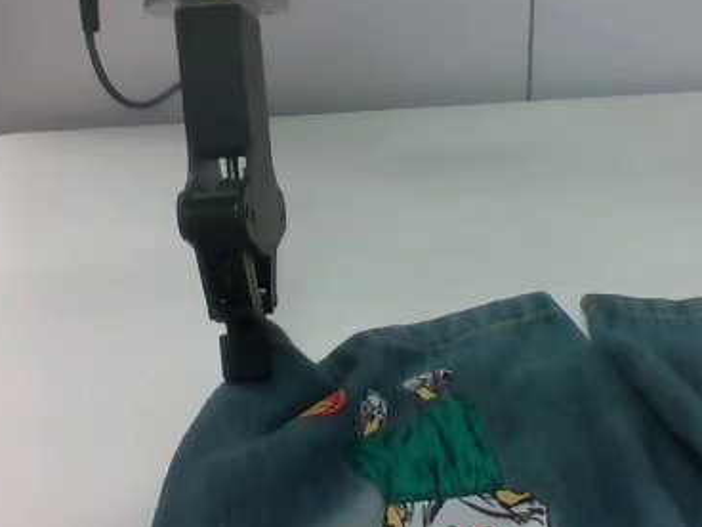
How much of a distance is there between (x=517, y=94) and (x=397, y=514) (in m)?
0.49

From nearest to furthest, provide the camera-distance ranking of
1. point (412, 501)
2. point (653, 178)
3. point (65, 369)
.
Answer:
point (412, 501) → point (65, 369) → point (653, 178)

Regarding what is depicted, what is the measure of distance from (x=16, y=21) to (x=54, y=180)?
0.13m

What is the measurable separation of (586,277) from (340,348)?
0.14 metres

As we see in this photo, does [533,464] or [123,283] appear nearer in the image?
[533,464]

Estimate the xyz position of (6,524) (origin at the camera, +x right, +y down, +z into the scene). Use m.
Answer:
(-0.120, 0.092, 0.420)

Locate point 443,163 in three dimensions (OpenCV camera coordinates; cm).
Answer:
(5.9, -6.4, 72.9)

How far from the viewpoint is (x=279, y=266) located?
60.1 centimetres

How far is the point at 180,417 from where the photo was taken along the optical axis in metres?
0.48

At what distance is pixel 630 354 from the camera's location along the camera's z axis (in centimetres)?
48.6

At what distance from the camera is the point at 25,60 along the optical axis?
31.37 inches

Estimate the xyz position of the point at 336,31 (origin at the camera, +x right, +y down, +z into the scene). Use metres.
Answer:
(-0.010, -0.161, 0.807)

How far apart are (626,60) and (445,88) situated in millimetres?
137

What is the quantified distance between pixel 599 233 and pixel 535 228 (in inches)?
1.42

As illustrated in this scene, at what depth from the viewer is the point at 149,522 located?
1.368 feet

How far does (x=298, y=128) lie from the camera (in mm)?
801

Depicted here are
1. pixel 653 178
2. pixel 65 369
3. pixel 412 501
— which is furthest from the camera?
pixel 653 178

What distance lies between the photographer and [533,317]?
534 millimetres

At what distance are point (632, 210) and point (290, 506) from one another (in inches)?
12.50

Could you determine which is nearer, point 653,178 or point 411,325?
point 411,325

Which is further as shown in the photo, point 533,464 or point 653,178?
point 653,178

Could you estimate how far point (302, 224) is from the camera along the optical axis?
65.2 centimetres

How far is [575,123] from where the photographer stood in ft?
2.60
